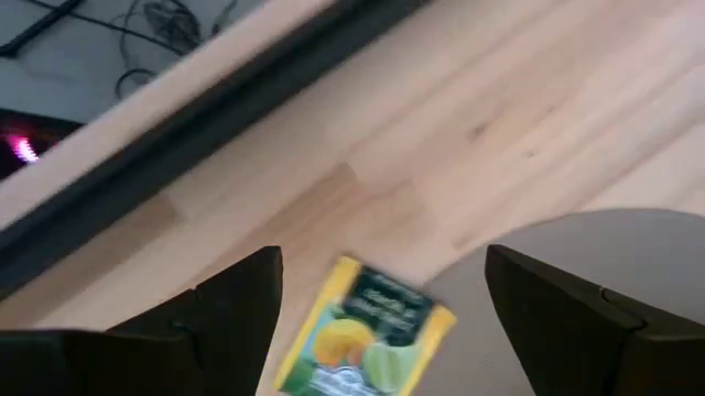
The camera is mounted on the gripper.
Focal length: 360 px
measured depth of the yellow-green tea packet near [364, 331]	0.170 m
camera proximity the spot at [58, 209] vs the spot at [468, 22]	the spot at [58, 209]
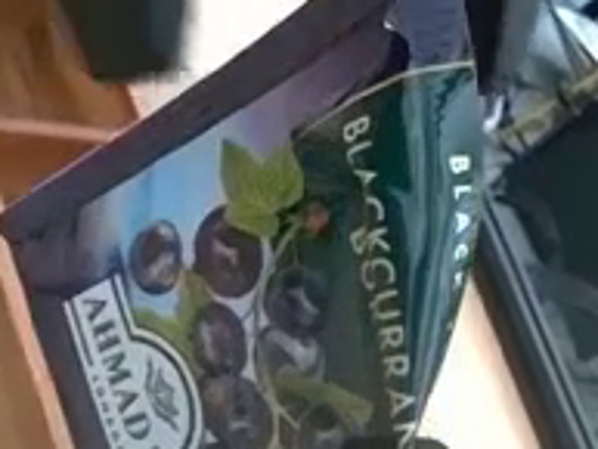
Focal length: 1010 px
measured depth of the spot at [7, 360]	0.249 m
camera proximity the spot at [221, 252] vs the spot at [72, 131]	the spot at [221, 252]
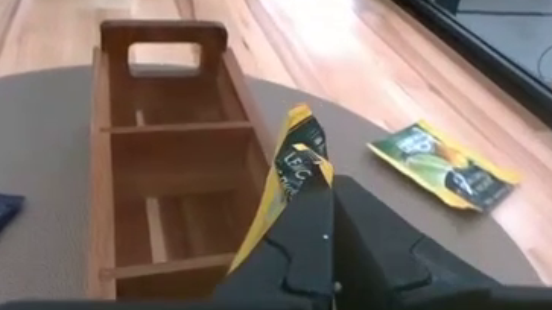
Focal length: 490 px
measured depth of the spot at [251, 173]	0.238 m
camera proximity the wooden tray near [172, 180] vs the spot at [504, 148]	the wooden tray near [172, 180]
